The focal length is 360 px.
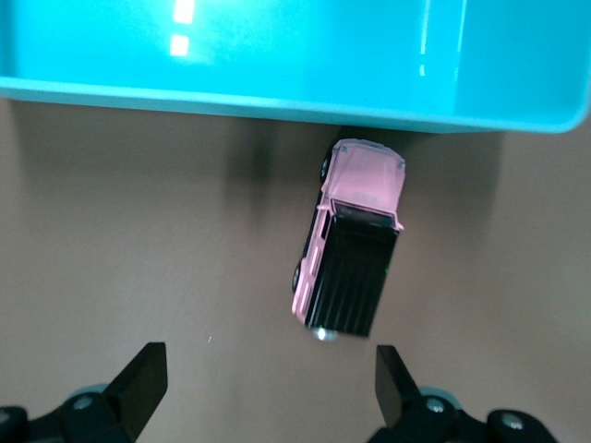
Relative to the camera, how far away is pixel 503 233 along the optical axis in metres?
0.28

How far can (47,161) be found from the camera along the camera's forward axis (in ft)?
0.79

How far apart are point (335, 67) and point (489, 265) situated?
19.4cm

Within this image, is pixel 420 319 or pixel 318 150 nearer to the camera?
pixel 318 150

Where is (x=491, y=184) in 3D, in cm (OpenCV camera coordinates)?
(15.0, -3.0, 27.4)

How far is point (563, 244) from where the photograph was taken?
11.34 inches

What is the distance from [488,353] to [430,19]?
0.27 meters

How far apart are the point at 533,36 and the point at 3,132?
33.4 cm

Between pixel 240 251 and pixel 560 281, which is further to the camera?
pixel 560 281

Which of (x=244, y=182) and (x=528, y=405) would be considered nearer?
(x=244, y=182)

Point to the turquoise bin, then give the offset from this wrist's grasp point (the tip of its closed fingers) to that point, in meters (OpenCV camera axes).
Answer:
[277, 55], offset (-0.003, -0.175, 0.082)

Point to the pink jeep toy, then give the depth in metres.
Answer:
[350,245], 0.220 metres

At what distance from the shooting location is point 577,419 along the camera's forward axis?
1.032 ft

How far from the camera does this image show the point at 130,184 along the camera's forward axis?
9.76 inches

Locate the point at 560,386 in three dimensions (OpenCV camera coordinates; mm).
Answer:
(228, 142, 308)

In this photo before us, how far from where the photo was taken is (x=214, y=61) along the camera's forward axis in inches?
9.53

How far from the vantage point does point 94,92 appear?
159 millimetres

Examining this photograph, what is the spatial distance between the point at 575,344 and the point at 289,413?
0.25m

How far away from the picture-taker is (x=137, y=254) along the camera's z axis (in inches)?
10.06
